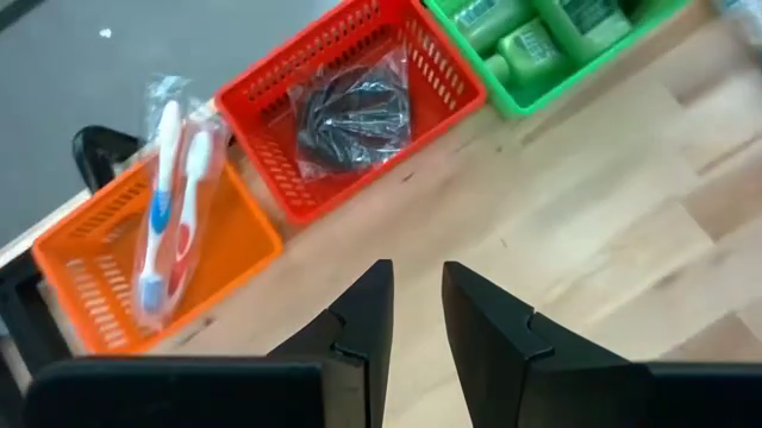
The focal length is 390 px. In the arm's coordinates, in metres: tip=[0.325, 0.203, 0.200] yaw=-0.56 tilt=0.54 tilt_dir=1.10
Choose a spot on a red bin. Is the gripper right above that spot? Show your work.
Red bin: pixel (353, 106)
Where the gripper would land: (411, 289)
Gap right in the picture ~ -0.041 m
Gap up in the picture ~ 0.136 m
Picture right, in the arm's axes = (cos(yaw), sin(yaw)) = (cos(-0.56), sin(-0.56)) = (0.847, -0.531)
Picture up, in the arm's axes = (-sin(yaw), cos(yaw)) = (0.531, 0.847)
Move = gap right * picture right + gap up * picture up = -0.041 * (0.847, -0.531) + 0.136 * (0.531, 0.847) = (0.037, 0.137) m
Goal = tip + move = (0.325, 0.203) + (0.037, 0.137) = (0.362, 0.340) m
Length of the move = sqrt(0.037**2 + 0.137**2) = 0.142 m
Lined up (within 0.02 m)? 0.142 >= 0.02, so no
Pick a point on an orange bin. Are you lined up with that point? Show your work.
Orange bin: pixel (106, 274)
Where the gripper would land: (411, 289)
Gap right in the picture ~ -0.237 m
Gap up in the picture ~ 0.012 m
Picture right, in the arm's axes = (cos(yaw), sin(yaw)) = (cos(-0.56), sin(-0.56)) = (0.847, -0.531)
Picture up, in the arm's axes = (-sin(yaw), cos(yaw)) = (0.531, 0.847)
Move = gap right * picture right + gap up * picture up = -0.237 * (0.847, -0.531) + 0.012 * (0.531, 0.847) = (-0.194, 0.136) m
Goal = tip + move = (0.325, 0.203) + (-0.194, 0.136) = (0.131, 0.339) m
Length of the move = sqrt((-0.194)**2 + 0.136**2) = 0.237 m
Lined up (within 0.02 m)? 0.237 >= 0.02, so no
